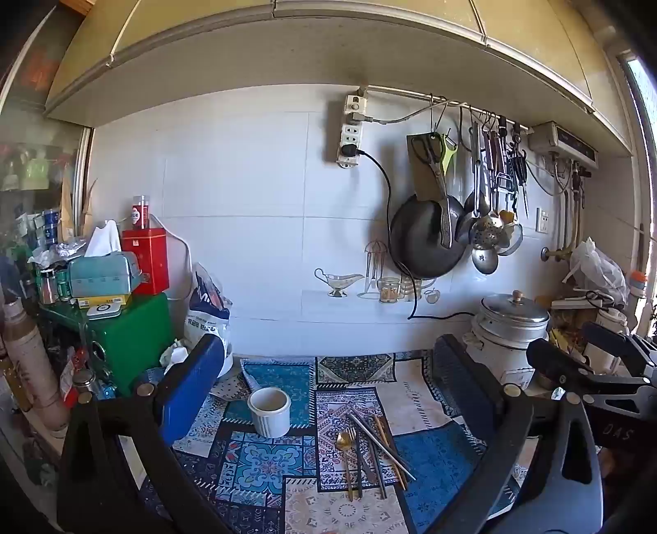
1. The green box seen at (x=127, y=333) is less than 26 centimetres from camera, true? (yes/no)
No
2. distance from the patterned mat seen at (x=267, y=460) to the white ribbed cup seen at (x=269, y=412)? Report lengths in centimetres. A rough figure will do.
11 centimetres
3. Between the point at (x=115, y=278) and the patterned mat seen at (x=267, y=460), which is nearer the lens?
The patterned mat seen at (x=267, y=460)
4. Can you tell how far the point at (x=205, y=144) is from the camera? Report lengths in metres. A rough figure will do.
0.60 metres
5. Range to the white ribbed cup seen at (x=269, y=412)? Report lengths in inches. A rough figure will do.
17 inches
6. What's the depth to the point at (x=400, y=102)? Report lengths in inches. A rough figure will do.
23 inches
